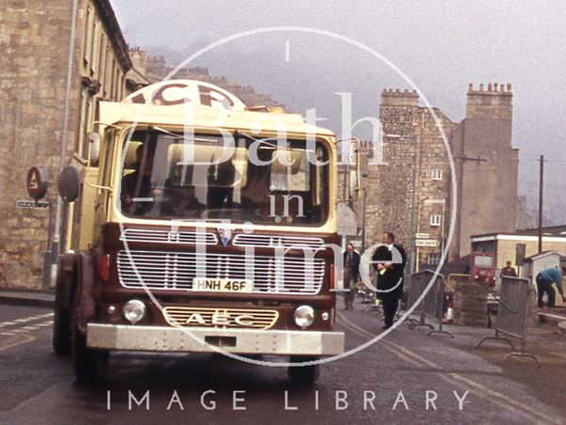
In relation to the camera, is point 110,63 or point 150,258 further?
point 110,63

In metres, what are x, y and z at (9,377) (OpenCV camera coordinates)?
(-2.68, 1.61, 10.75)

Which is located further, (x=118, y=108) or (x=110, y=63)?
(x=110, y=63)

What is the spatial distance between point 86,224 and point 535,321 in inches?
674

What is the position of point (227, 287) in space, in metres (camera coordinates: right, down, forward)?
(-0.51, 0.69, 10.12)

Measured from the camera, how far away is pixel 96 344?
976 cm

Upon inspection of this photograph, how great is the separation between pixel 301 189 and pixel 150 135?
1548 mm

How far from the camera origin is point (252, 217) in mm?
10415

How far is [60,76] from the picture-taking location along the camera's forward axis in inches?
1584

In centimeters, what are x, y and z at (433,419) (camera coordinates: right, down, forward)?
(124, 171, 907)

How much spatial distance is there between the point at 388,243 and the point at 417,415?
44.2 ft

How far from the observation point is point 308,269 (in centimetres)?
1034

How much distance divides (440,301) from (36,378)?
41.1 ft

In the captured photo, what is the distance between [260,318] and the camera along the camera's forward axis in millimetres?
10165

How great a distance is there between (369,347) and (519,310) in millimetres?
2590

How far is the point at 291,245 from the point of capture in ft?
33.8

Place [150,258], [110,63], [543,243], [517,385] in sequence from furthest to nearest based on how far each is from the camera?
[543,243], [110,63], [517,385], [150,258]

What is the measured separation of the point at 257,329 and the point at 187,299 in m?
0.70

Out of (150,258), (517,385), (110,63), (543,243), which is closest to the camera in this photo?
(150,258)

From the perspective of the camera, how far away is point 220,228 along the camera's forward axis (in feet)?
33.4

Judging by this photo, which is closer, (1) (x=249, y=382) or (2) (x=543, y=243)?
(1) (x=249, y=382)

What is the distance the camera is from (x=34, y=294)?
30.3 metres

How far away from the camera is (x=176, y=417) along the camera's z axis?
871 cm
